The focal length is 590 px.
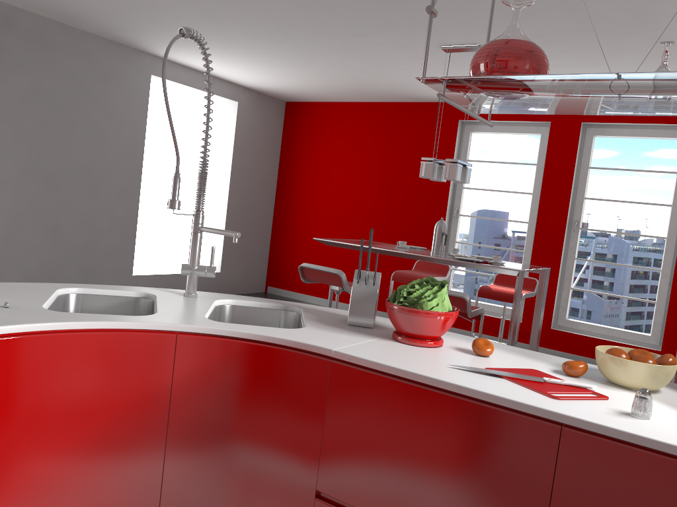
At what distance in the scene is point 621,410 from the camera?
134 cm

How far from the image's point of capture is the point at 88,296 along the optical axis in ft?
6.72

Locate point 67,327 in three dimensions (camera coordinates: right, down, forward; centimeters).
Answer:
(-71, 20, 154)

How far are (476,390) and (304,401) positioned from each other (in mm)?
501

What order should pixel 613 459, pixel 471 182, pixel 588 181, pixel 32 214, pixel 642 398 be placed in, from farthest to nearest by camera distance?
pixel 471 182, pixel 588 181, pixel 32 214, pixel 642 398, pixel 613 459

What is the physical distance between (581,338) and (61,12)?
5.61 meters

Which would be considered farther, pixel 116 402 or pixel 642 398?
pixel 116 402

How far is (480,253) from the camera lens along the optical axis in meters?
6.53

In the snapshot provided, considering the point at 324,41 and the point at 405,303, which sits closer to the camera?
the point at 405,303

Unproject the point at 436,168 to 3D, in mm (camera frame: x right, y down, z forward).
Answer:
(761, -664, 4545)

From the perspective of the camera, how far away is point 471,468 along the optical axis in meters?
1.37

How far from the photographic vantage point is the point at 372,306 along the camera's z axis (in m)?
1.94

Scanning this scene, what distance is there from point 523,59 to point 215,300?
1290 mm

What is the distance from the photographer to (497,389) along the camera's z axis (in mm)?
1386

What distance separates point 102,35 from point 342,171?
312cm

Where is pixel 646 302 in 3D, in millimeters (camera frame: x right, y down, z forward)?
(2962, 474, 5643)

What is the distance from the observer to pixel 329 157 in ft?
24.6

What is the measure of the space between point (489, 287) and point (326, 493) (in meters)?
3.76

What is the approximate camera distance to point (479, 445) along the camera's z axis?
136cm

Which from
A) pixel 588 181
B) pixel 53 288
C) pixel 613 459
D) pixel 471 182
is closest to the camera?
pixel 613 459

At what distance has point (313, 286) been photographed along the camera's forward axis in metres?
7.63

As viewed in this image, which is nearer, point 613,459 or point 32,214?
point 613,459

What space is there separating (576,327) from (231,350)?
5.11m
